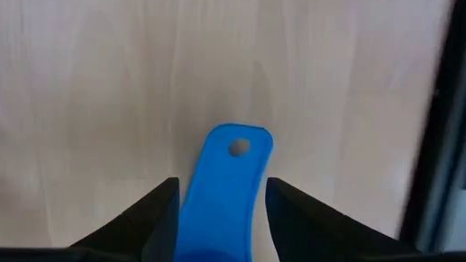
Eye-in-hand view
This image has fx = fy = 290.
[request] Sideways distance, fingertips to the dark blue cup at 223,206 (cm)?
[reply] 0.4 centimeters right
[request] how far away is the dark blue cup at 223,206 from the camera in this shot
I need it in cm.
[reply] 14.2 centimeters
